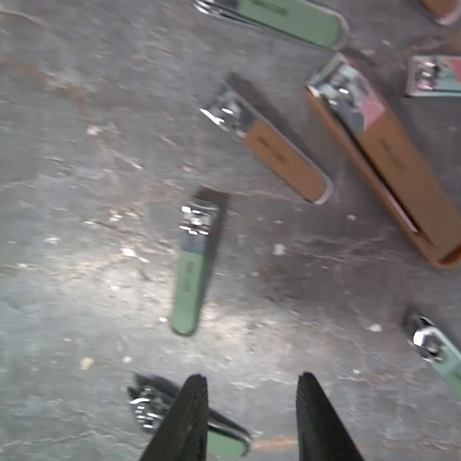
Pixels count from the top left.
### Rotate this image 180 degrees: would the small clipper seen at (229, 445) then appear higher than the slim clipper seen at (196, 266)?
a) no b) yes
b) yes

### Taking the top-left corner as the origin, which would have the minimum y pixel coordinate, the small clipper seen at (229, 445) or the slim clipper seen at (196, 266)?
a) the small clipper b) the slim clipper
b) the slim clipper

